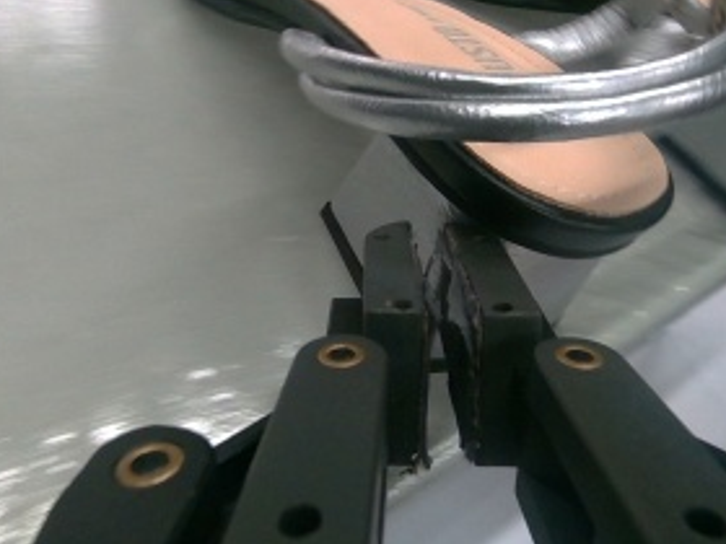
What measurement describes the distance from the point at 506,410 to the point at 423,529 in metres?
0.232

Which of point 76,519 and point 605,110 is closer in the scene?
point 76,519

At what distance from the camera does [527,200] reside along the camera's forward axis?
108 mm

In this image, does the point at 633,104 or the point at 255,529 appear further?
the point at 633,104

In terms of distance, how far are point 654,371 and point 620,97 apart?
0.345 metres

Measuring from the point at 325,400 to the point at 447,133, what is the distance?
0.059 metres

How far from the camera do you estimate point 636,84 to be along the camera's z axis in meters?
0.106

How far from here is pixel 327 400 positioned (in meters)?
0.069

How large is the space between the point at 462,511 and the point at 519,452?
23.8 cm

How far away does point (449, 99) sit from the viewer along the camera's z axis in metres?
0.102

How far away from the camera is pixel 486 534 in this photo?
0.294 meters

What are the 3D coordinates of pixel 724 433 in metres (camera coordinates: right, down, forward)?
(0.253, 0.114, 0.377)

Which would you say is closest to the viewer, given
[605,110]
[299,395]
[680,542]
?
[680,542]

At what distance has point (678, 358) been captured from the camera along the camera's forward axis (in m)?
0.404

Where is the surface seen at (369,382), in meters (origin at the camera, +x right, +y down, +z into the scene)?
(0.001, 0.014, 0.072)

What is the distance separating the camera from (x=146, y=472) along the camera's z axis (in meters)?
0.062

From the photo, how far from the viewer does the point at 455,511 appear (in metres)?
0.297

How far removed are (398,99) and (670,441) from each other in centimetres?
7.5

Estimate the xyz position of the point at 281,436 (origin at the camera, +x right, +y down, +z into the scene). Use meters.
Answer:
(-0.009, 0.018, 0.062)

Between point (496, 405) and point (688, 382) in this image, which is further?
point (688, 382)

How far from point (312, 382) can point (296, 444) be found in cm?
1.2

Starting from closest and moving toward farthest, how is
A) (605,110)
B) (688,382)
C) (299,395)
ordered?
(299,395) → (605,110) → (688,382)

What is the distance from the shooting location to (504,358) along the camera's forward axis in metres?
0.083
